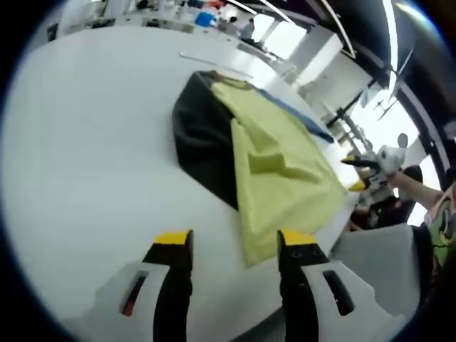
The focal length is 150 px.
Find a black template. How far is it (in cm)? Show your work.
Pixel: (203, 139)
Endpoints: (174, 142), (232, 139)
Size in pixels = √((232 - 174)² + (142 - 139)²) = 58 px
Actual size ≈ 7.4 cm
Distance from the camera = focal length × actual size / size in pixels = 150 × 7.4 / 58 = 19.1 cm
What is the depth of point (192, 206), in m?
0.141
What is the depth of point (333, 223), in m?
0.250
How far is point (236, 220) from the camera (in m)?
0.157
